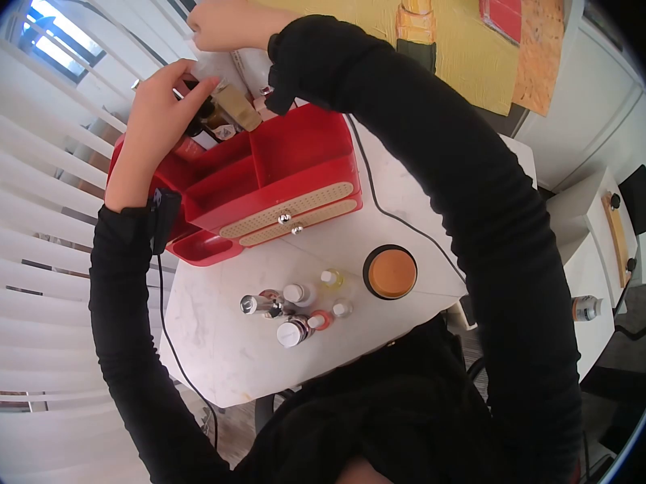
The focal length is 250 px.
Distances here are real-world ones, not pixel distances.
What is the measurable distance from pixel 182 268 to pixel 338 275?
0.345 m

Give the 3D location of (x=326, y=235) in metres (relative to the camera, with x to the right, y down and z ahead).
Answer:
(0.006, -0.012, 0.420)

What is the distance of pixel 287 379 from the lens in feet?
1.246

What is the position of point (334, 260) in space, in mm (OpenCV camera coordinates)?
(19, 30, 408)

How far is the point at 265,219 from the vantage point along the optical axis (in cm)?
33.3

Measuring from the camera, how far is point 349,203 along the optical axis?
0.369 meters

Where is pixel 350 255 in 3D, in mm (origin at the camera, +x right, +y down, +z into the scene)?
(45, 22, 405)

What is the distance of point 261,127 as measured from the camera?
0.947 ft

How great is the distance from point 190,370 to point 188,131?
46.2cm

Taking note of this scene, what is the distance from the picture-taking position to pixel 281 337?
0.325 m

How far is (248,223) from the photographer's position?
32.9 centimetres

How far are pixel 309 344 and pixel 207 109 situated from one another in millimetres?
386

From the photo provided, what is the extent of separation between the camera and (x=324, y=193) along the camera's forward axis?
31.3 cm

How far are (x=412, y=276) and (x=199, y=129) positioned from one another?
0.332 meters

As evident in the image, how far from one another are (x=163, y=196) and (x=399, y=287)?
28.2cm

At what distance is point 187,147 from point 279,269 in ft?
0.833

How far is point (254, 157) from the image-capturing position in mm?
276

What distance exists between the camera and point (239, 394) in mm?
388
